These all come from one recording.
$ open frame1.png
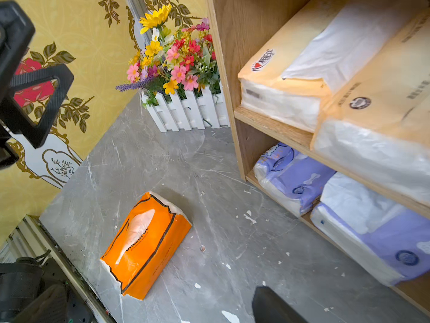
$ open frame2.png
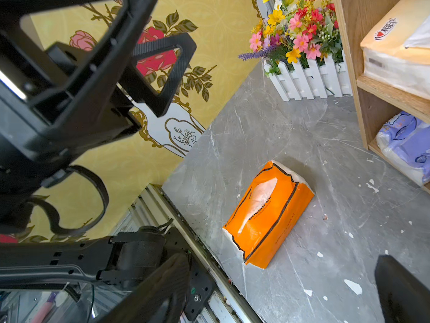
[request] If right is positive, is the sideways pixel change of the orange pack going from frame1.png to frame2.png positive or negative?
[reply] positive
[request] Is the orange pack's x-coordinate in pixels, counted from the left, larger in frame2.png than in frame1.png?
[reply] yes
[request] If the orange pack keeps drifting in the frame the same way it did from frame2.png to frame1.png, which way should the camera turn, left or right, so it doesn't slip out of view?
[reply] left
